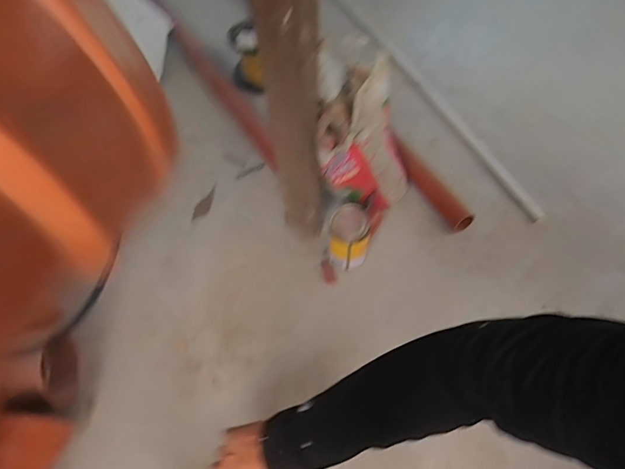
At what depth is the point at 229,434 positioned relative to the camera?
511 millimetres

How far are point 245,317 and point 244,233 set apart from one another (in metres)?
0.194

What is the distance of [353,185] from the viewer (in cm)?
78.0

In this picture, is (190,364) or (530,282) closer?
(190,364)

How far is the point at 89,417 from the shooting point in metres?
0.675

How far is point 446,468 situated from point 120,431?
1.719 feet

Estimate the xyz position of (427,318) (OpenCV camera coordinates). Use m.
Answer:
(0.234, 0.169, 0.774)

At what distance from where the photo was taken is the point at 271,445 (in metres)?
0.448

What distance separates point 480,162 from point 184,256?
0.794 m

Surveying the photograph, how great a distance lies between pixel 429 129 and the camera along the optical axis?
1.197 metres

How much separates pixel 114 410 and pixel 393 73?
3.970 ft

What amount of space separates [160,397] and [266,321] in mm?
213

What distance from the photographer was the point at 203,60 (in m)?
1.310

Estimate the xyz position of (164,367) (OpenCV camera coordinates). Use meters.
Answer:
(-0.261, 0.237, 0.729)

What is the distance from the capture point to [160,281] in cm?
82.6

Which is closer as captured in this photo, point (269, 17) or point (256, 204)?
point (269, 17)

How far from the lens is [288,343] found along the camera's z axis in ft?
2.412

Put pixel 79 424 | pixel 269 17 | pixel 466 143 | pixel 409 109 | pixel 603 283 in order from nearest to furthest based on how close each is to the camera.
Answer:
pixel 269 17, pixel 79 424, pixel 603 283, pixel 466 143, pixel 409 109

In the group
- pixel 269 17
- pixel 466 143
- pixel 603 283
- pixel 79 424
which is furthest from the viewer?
pixel 466 143

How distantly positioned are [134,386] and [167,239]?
0.958 feet

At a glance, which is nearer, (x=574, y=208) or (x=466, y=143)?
(x=574, y=208)

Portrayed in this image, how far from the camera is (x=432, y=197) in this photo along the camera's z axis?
3.119 feet

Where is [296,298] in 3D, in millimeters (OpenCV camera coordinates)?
(-29, 128, 789)
